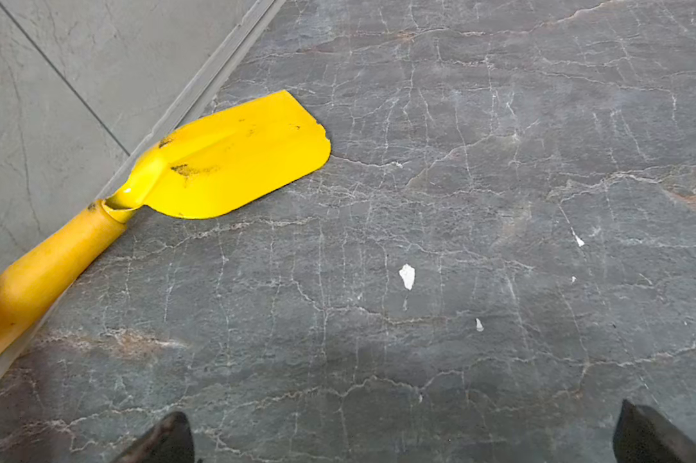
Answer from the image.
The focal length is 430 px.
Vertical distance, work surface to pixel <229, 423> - 0 inches
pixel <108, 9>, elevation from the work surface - 1 inch
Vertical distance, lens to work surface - 6 inches
